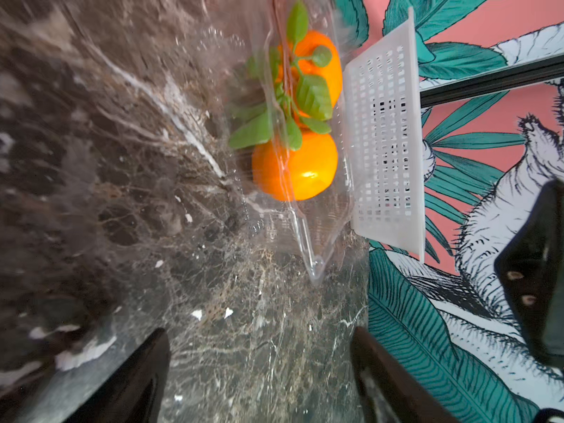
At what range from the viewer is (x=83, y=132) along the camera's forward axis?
89 mm

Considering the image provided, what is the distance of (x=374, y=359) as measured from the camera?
0.08m

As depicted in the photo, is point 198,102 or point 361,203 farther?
point 361,203

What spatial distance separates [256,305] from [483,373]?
556 millimetres

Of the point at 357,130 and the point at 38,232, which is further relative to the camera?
the point at 357,130

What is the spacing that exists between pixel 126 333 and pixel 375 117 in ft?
1.31

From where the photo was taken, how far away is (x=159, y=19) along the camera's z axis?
0.12 meters

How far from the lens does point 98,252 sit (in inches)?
3.69

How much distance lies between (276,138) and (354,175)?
297 mm

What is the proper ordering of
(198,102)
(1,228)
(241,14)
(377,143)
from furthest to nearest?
1. (377,143)
2. (241,14)
3. (198,102)
4. (1,228)

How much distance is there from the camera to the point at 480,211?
0.56 meters

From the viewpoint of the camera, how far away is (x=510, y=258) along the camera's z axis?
16.4 centimetres

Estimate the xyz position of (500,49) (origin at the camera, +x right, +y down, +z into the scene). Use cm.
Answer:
(44.7, -31.4, 53.2)

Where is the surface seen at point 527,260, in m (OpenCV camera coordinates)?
(0.144, 0.027, 0.157)

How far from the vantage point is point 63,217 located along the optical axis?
8.3 centimetres

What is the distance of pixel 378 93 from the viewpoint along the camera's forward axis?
1.226ft

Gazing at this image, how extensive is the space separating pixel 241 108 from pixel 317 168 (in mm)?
76
